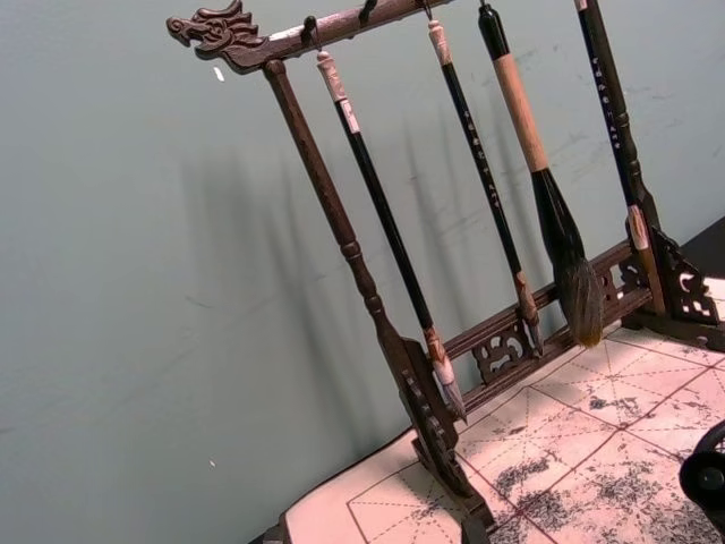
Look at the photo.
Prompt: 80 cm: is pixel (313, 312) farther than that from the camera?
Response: no

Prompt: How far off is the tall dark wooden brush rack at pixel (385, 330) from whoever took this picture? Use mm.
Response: About 260 mm from the camera.

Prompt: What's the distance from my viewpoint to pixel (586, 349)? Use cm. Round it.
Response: That's 32 cm.

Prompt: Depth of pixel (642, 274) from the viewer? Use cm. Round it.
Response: It's about 32 cm away.

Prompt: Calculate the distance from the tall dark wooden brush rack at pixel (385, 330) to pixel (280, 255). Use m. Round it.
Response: It's about 0.14 m.

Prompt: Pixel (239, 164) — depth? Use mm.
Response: Its depth is about 344 mm.

